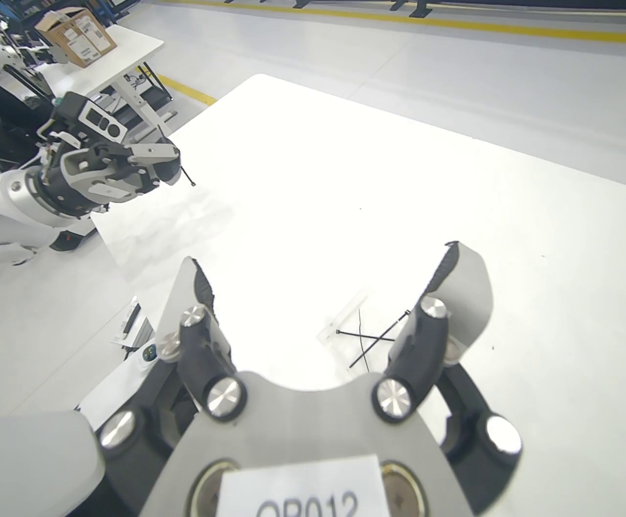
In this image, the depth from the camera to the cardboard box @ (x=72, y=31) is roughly 1.074 meters.
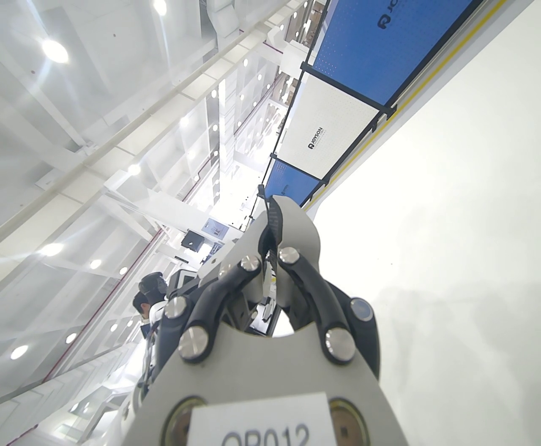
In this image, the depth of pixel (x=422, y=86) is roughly 1.717 meters.
